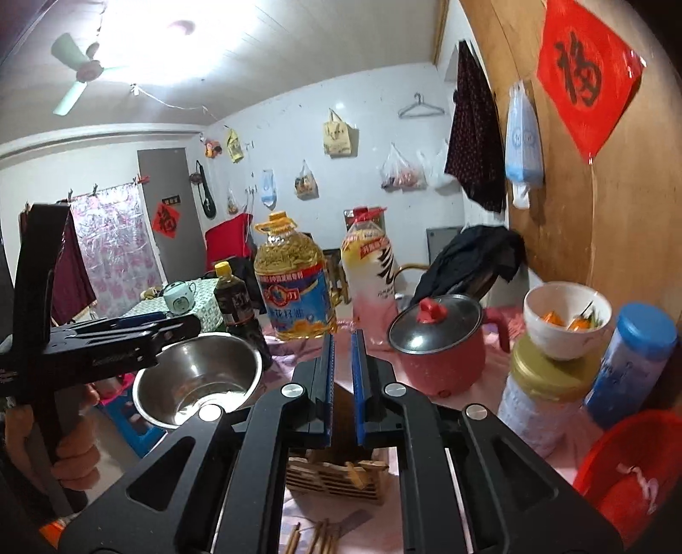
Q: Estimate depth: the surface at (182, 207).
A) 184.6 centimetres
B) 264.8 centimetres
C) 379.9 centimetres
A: B
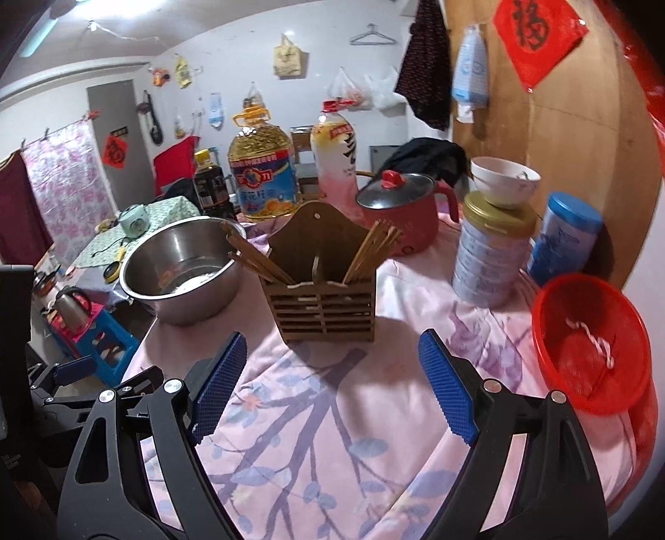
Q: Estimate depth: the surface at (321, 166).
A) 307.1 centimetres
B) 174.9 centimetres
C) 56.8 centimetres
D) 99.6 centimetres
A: C
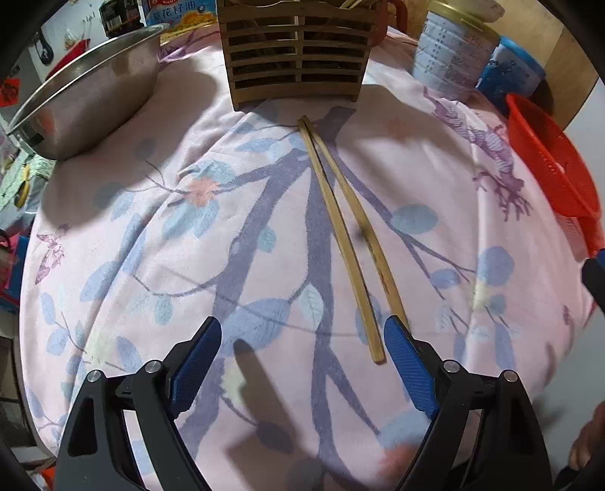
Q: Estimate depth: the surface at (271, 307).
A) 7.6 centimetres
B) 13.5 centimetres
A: B
